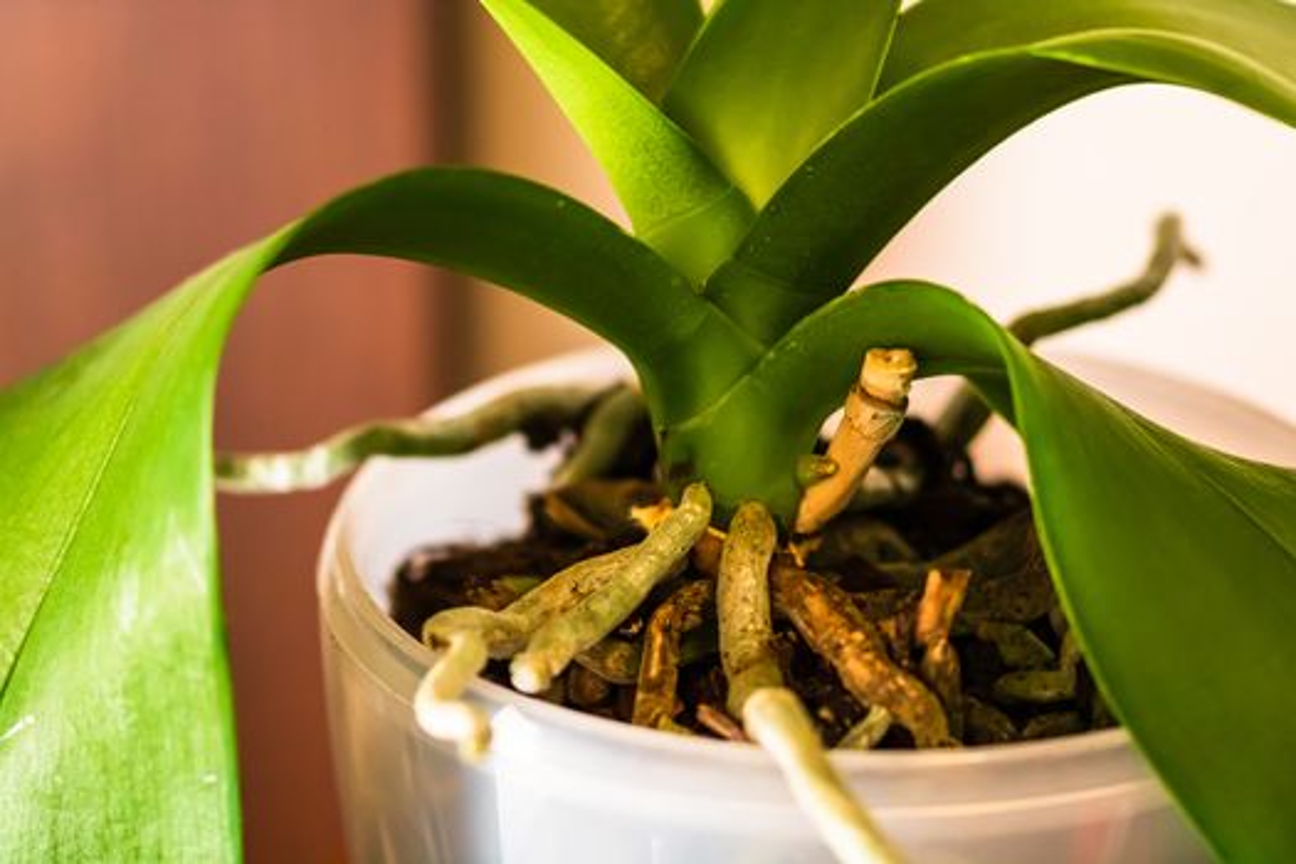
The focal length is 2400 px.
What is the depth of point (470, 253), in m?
0.27
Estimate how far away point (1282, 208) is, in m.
0.40
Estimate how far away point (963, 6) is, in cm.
29.2
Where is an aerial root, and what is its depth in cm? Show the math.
Position in the image: (403, 443)
Edge pixels: (216, 482), (596, 393)
Apparent size = √((596 - 216)² + (482 - 393)²) = 390 px
Actual size ≈ 5.2 cm
Distance = focal length · actual size / apparent size = 2400 · 5.2 / 390 = 32.0 cm
